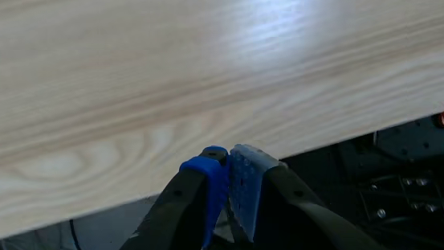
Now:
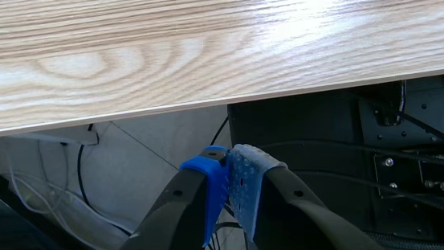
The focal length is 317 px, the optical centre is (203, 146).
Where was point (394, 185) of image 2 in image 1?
[382, 211]
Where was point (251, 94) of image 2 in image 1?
hidden
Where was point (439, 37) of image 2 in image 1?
[391, 94]
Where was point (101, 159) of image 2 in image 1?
hidden
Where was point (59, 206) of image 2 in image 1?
out of view
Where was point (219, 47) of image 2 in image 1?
[190, 131]
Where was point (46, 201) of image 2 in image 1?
out of view
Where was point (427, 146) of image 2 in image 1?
[407, 169]
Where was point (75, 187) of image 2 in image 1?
[69, 245]
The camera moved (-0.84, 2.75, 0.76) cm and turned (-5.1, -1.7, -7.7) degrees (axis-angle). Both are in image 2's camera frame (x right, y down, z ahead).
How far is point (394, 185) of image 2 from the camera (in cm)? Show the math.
Match in image 1: (382, 211)
Lens distortion: small
Corrected for the turn = (382, 211) rotated by (5.1, 1.7, 7.7) degrees = (383, 207)
Parallax in y = 207 - 185 = 22 px
Pixels from centre = 207 - 146 = 61 px
Depth = (focal length · move down - pixels from centre · move ahead) / parallax = (317 · 2.75 - 61 · 0.76) / 22 = (871.75 - 46.36) / 22 = 825.39 / 22 = 37.5 cm
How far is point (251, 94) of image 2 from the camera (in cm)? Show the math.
Match in image 1: hidden, so can't triangulate
Depth by eye ≈ 16.4 cm
